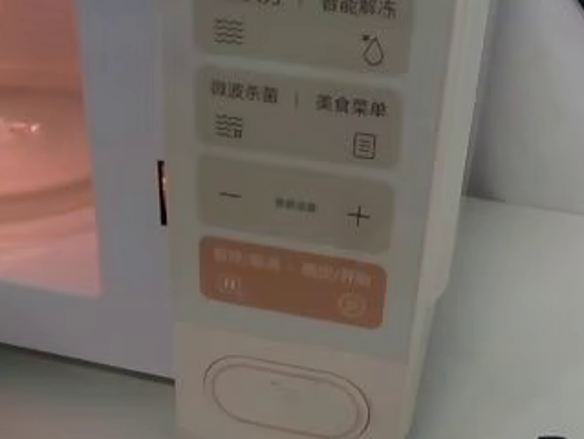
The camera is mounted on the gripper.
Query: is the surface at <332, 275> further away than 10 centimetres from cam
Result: yep
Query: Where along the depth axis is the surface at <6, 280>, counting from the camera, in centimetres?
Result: Roughly 27.7 centimetres from the viewpoint.
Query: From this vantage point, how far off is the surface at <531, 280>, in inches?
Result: Roughly 15.5 inches.
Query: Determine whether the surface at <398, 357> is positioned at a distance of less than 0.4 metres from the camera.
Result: yep
